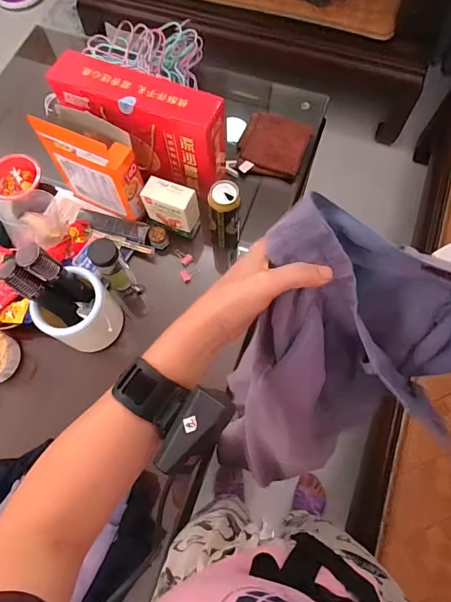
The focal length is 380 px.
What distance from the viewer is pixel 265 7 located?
4.485 feet

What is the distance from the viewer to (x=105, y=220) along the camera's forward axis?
2.826 feet

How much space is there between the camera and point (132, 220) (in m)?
0.844

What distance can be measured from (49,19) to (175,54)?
1554 mm

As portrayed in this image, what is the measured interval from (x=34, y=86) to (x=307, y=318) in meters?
1.140

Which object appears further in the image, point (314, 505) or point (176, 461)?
point (314, 505)

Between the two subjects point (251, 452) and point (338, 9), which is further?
point (338, 9)

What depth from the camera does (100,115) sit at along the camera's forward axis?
74.8 cm

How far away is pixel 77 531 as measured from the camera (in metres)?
0.277

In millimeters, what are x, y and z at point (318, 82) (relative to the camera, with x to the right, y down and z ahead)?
(396, -928, 1642)

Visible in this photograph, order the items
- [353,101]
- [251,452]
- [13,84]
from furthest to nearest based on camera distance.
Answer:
1. [353,101]
2. [13,84]
3. [251,452]

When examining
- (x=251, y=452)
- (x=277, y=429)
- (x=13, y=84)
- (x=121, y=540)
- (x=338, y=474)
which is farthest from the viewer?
(x=338, y=474)

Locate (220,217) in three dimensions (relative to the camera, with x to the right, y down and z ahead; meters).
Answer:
(-0.009, -0.160, 0.735)

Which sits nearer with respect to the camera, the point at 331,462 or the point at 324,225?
the point at 324,225

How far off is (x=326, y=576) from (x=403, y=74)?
1.634 metres

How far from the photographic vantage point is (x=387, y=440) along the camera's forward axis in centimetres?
89.1

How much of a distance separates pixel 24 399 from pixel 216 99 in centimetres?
73.0

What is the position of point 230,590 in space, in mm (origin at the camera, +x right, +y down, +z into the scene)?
(3, 176, 233)

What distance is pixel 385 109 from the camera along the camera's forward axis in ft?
5.032

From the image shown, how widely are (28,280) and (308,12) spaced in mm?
1315

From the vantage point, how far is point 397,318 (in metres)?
0.354

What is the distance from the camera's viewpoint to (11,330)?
0.784 metres

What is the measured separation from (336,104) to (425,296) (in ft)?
5.218
